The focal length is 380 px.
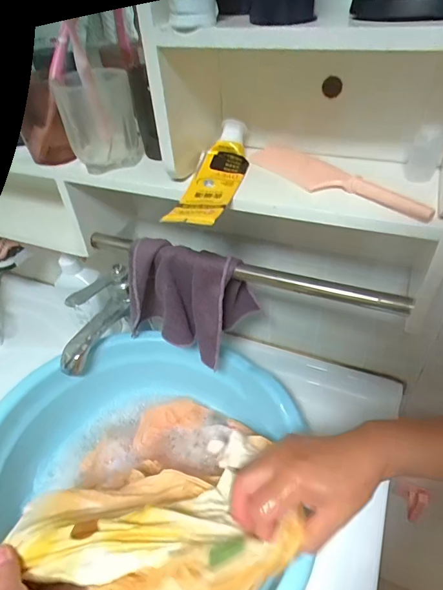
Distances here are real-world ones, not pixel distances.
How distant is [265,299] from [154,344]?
0.578 ft

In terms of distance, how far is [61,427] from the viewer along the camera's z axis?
56.4 centimetres

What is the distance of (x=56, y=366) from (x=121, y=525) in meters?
0.241

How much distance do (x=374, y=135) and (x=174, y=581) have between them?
1.451 feet

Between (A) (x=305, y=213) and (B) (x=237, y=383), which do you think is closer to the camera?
(A) (x=305, y=213)

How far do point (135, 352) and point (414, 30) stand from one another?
1.579ft

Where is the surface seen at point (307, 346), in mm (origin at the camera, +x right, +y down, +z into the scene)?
(136, 82, 608)

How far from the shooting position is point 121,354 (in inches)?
22.25

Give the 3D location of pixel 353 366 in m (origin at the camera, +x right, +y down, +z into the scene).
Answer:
(0.204, 0.110, 0.594)

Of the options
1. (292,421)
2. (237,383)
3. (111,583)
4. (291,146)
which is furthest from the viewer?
(237,383)

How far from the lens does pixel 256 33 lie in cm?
25.7

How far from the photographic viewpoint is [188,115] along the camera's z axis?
0.396 metres

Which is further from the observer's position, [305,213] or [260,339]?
[260,339]

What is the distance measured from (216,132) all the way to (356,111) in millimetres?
139

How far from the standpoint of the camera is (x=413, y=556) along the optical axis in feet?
3.394

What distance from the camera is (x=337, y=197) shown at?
0.343 m

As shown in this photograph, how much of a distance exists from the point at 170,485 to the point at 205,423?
166 mm

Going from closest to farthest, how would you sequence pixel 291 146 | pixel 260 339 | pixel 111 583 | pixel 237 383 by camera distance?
pixel 111 583
pixel 291 146
pixel 237 383
pixel 260 339

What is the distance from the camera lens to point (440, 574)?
101.0 cm

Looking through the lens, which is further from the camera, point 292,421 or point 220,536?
point 292,421

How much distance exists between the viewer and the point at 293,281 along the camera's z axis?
405 millimetres

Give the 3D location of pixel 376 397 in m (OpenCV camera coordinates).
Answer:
(0.234, 0.155, 0.579)

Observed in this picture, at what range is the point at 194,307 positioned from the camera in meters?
0.460
